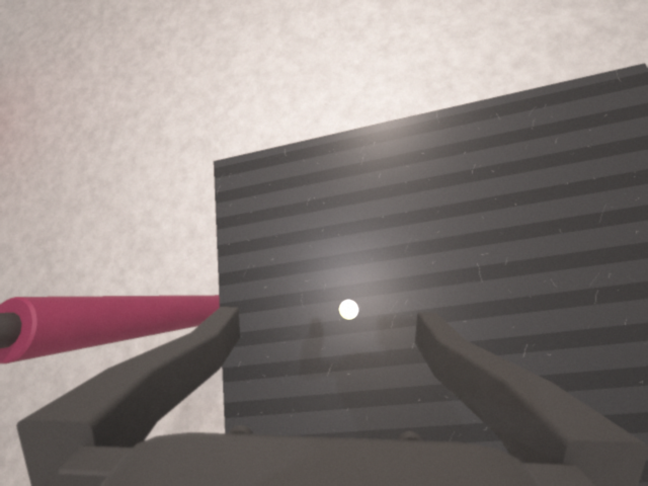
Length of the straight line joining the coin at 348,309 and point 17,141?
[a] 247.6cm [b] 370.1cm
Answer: a
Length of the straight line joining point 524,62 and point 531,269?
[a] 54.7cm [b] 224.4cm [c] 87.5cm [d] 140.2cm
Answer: d
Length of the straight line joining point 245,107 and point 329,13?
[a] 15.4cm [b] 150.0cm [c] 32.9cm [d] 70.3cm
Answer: d
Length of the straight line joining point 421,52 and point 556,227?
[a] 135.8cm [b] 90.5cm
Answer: a
